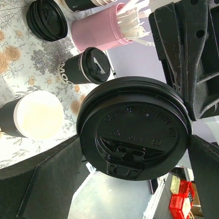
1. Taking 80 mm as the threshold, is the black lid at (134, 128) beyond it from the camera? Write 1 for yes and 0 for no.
1
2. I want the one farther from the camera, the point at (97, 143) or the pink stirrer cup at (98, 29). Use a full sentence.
Measured from the camera, the farther of the point at (97, 143) and the pink stirrer cup at (98, 29) is the pink stirrer cup at (98, 29).
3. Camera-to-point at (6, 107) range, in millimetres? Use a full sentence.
The depth of the point at (6, 107) is 366 mm.
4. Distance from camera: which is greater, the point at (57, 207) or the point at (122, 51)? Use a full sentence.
Comparing how far the point at (57, 207) and the point at (122, 51) are from the camera, the farther is the point at (122, 51).
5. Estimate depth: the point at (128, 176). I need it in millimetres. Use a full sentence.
In camera coordinates, the point at (128, 176) has a depth of 159 mm.
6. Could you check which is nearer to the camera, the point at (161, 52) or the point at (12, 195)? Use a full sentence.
For the point at (161, 52) versus the point at (12, 195), closer to the camera is the point at (12, 195).
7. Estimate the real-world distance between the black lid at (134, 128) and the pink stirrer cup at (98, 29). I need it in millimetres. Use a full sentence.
distance from the black lid at (134, 128) to the pink stirrer cup at (98, 29) is roughly 467 mm
